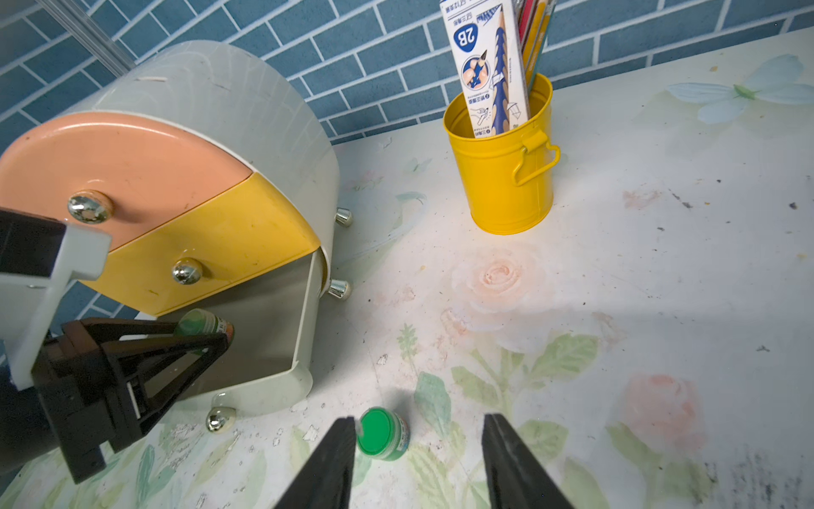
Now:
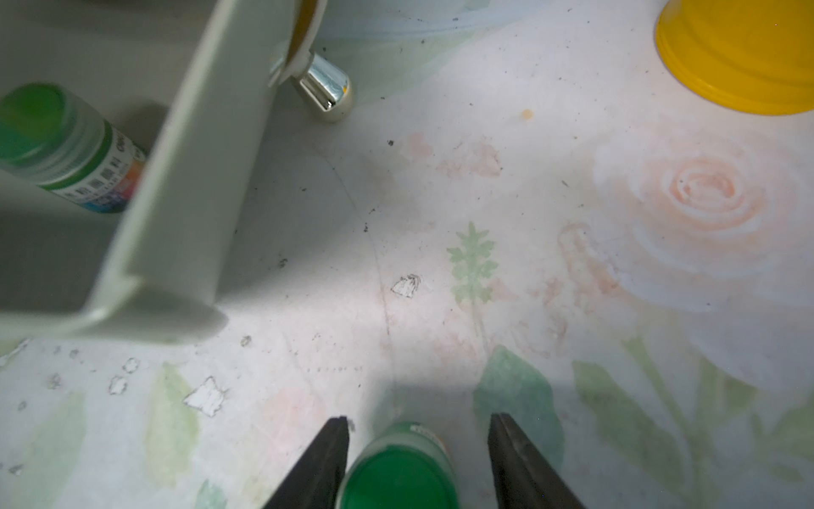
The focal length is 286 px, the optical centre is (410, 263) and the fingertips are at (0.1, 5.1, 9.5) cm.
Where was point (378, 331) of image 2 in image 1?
[374, 383]
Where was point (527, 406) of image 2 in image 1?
[435, 393]
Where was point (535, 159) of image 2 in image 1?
[428, 286]
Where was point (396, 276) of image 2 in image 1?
[378, 357]
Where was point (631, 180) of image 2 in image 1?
[467, 281]
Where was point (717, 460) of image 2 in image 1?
[511, 389]
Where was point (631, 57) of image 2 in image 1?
[462, 226]
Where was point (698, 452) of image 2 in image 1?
[503, 388]
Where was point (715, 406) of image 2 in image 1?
[508, 367]
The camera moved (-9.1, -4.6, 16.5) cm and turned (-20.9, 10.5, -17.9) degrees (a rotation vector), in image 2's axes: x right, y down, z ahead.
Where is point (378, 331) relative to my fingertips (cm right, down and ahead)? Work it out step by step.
Match in image 1: (374, 383)
Lens distortion: small, but non-square pixels can throw off triangulation
Depth: about 12.3 cm
Right of the camera: about -1.4 cm
Down from the camera: about 2.7 cm
Offset = (right, down, depth) - fingertips = (-1.4, 2.7, 12.3) - (0.1, 5.1, 9.5) = (-1.5, -2.4, 2.8) cm
Is that point where the fingertips would close? no
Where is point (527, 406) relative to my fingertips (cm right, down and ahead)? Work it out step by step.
Match in image 1: (435, 393)
Lens distortion: small
Corrected for the turn = (435, 393) rotated by (20.9, -10.5, 17.9) degrees = (360, 276)
Shift in x = 360 - 527 = -167 px
Pixels from centre = 360 - 410 = -50 px
Depth = (focal length * move right - pixels from centre * move ahead) / shift = (286 * (-9.1) - (-50) * 16.5) / (-167) = (-2602.6 - (-825)) / (-167) = -1777.6 / (-167) = 10.6 cm
Right of the camera: about 4.3 cm
Down from the camera: about 4.9 cm
Offset = (right, down, depth) - fingertips = (4.3, 4.9, 10.6) - (0.1, 5.1, 9.5) = (4.2, -0.2, 1.1) cm
Is that point where the fingertips would close? maybe
